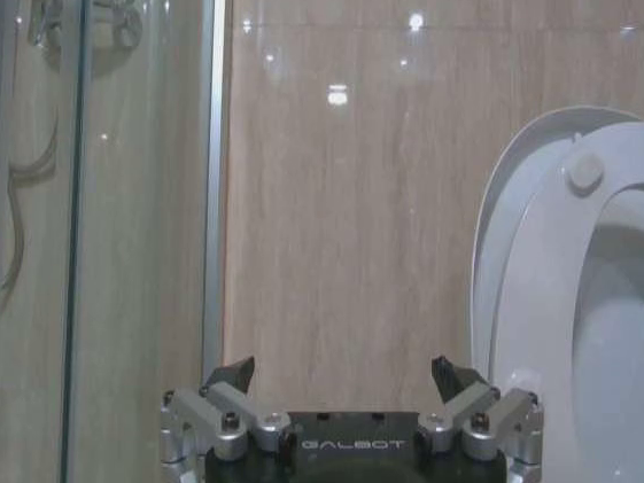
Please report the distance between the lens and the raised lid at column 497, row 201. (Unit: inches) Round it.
18 inches

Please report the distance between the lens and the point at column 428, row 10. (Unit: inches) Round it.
30 inches

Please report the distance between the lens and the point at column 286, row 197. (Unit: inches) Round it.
29 inches

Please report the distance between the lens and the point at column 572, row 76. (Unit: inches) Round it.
28 inches

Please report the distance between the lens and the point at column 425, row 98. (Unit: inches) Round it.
29 inches

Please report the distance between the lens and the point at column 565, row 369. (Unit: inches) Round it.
15 inches

